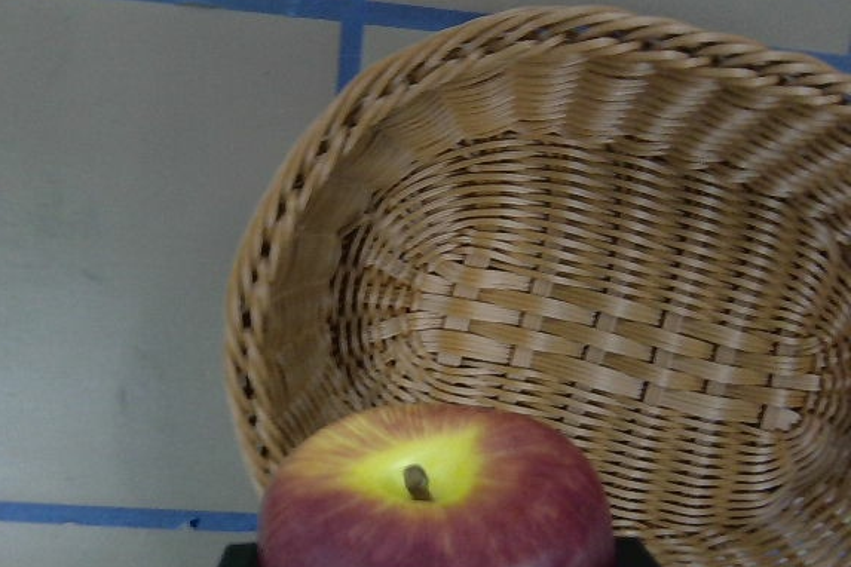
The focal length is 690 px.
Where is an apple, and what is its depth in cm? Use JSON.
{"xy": [437, 535], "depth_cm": 12.2}
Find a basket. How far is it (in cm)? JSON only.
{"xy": [565, 215], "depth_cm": 31.0}
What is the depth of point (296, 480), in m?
0.141
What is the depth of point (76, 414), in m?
0.313
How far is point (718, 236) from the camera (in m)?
0.318
